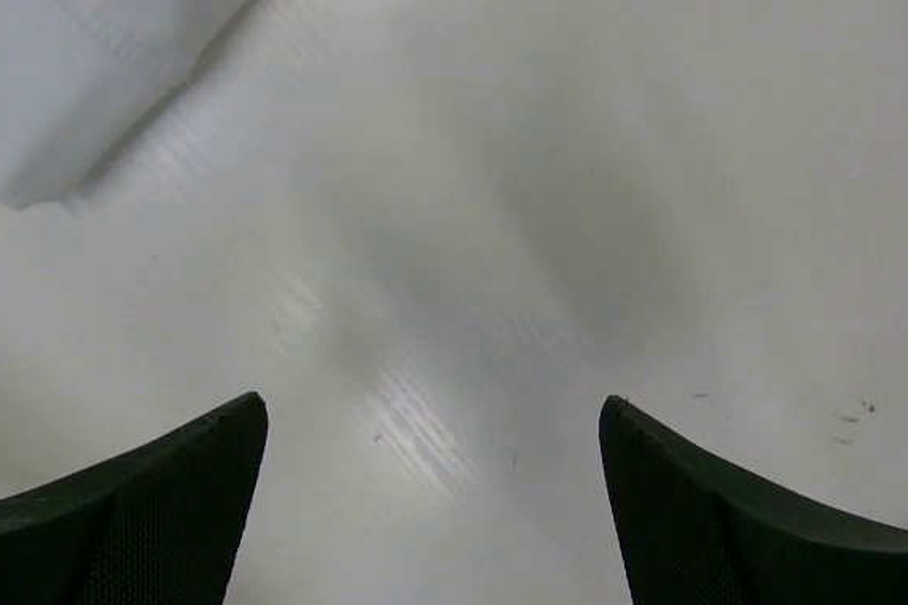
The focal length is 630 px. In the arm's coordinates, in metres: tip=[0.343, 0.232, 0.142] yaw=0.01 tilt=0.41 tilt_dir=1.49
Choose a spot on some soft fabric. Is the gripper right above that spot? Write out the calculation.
Soft fabric: at (56, 43)
Where the gripper would land: (432, 236)
Offset right in the picture ≈ -0.119 m
Offset up in the picture ≈ 0.076 m
Picture right, in the arm's axes = (cos(yaw), sin(yaw)) = (cos(0.01), sin(0.01)) = (1.000, 0.010)
Picture up, in the arm's axes = (-sin(yaw), cos(yaw)) = (-0.010, 1.000)
Move = offset right * picture right + offset up * picture up = -0.119 * (1.000, 0.010) + 0.076 * (-0.010, 1.000) = (-0.120, 0.075) m
Goal = tip + move = (0.343, 0.232) + (-0.120, 0.075) = (0.223, 0.307) m
Length of the move = sqrt((-0.120)^2 + 0.075^2) = 0.142 m
Lined up (within 0.02 m)? 0.142 >= 0.02, so no
